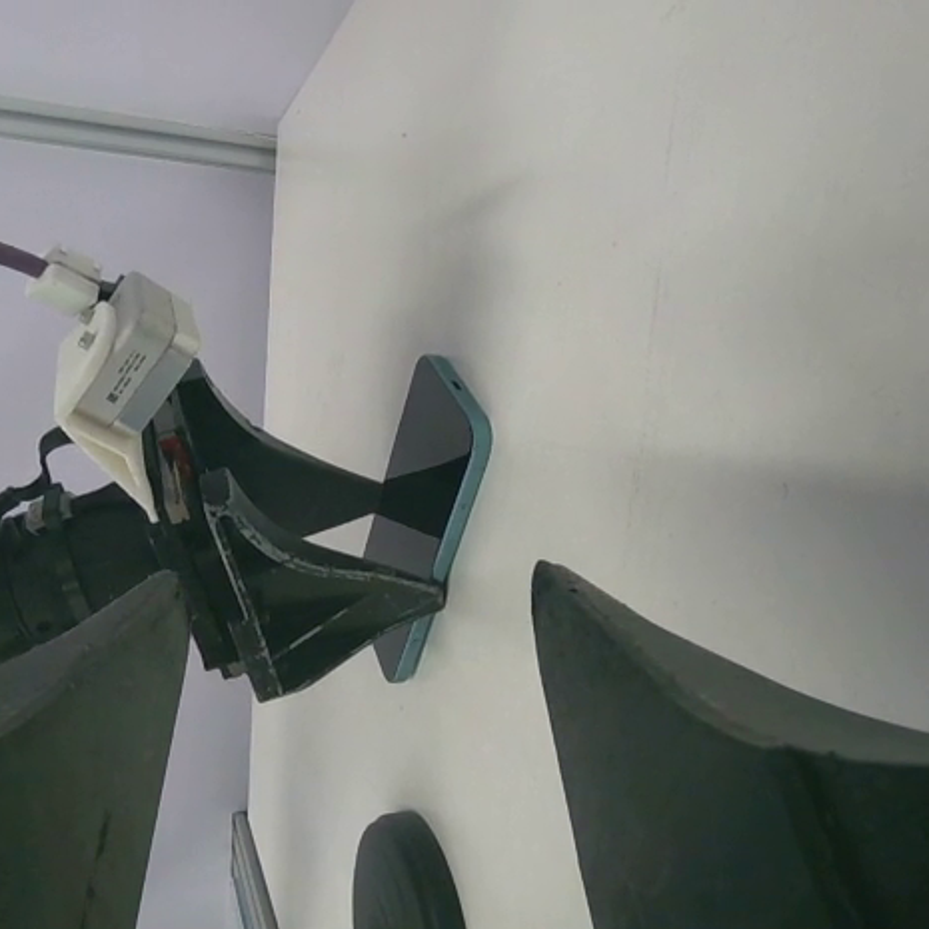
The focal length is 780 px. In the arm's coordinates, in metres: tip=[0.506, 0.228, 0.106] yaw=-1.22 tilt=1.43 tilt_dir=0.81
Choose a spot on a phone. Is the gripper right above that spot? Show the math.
Phone: at (438, 458)
Where the gripper would land: (738, 591)
Offset right in the image ≈ -0.147 m
Offset up in the image ≈ 0.066 m
Image right, in the arm's axes = (cos(yaw), sin(yaw)) = (cos(-1.22), sin(-1.22)) = (0.344, -0.939)
Image up, in the arm's axes = (-sin(yaw), cos(yaw)) = (0.939, 0.344)
Move = offset right · image right + offset up · image up = -0.147 · (0.344, -0.939) + 0.066 · (0.939, 0.344) = (0.011, 0.161) m
Goal = tip + move = (0.506, 0.228) + (0.011, 0.161) = (0.517, 0.389) m
Distance to move = √(0.011² + 0.161²) = 0.161 m
Lined up (within 0.02 m)? 0.161 ≥ 0.02, so no
